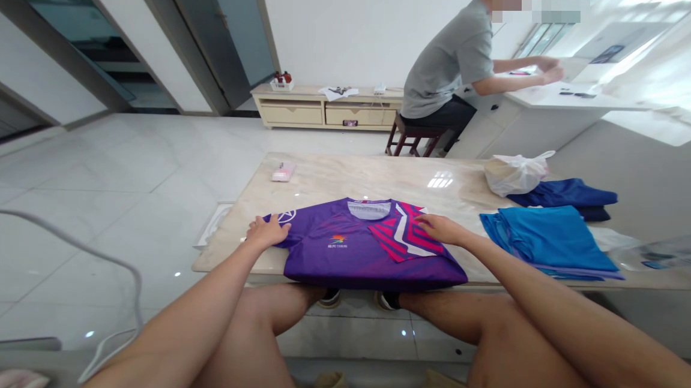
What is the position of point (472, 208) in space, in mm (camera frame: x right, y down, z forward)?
(446, 69, 666)

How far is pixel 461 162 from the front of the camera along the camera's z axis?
929mm

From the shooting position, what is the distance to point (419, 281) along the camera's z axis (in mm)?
472

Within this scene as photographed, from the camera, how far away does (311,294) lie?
49.7cm

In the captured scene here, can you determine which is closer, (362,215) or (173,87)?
(362,215)

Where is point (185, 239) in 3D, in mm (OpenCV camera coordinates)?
(-1197, 455, 1344)

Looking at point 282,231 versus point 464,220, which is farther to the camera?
point 464,220

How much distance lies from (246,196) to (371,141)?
5.261ft

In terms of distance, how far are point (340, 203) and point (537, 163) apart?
0.708 m

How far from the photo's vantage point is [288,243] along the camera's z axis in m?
0.521

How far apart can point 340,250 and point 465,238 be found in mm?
305

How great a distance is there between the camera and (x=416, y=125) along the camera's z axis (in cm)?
121.1

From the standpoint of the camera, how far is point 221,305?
0.233 m

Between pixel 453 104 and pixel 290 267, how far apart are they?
1360mm

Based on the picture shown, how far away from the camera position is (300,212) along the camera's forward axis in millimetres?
617

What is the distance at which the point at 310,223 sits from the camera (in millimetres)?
576

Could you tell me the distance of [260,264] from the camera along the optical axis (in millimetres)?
477

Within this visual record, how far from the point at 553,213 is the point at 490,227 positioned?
0.173 metres

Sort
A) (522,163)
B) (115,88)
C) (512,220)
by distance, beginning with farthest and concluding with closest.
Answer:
1. (115,88)
2. (522,163)
3. (512,220)

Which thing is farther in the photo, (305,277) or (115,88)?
(115,88)

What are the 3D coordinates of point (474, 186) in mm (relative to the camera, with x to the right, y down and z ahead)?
(510, -35, 757)

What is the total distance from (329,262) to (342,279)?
0.213 feet

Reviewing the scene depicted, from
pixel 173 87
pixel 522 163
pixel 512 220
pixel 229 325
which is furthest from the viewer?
pixel 173 87
